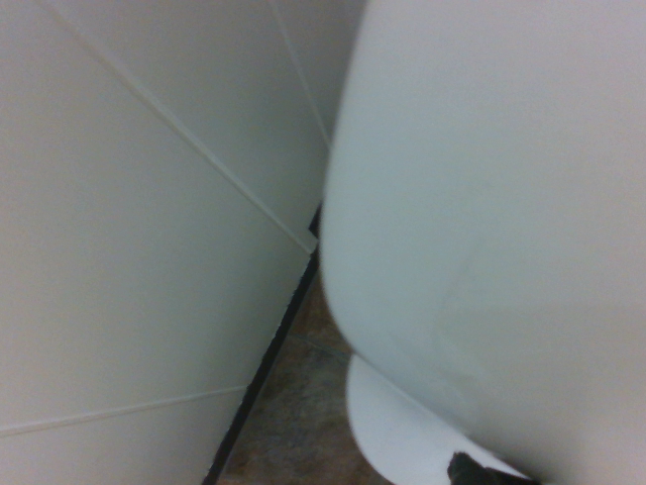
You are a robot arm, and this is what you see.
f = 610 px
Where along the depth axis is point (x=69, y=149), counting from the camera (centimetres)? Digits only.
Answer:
26.2
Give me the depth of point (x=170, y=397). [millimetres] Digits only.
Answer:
472
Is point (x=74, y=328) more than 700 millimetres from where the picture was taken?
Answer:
No
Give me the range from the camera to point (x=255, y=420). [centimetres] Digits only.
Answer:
73.3
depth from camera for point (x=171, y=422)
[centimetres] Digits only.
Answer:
49.6
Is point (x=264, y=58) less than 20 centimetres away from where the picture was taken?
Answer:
No
